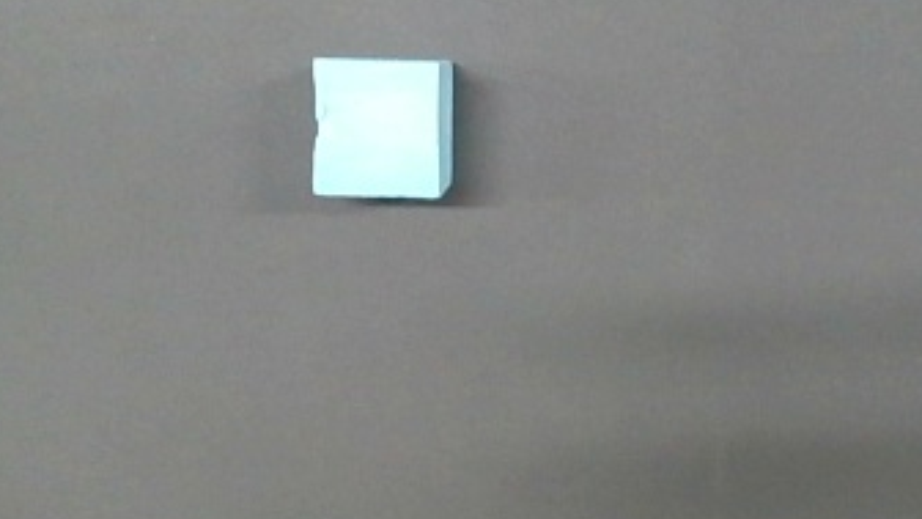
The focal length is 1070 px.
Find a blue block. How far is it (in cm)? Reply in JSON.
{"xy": [382, 146], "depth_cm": 48.7}
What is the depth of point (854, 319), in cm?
56.9
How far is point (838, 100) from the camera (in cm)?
53.9
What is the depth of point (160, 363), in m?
0.571
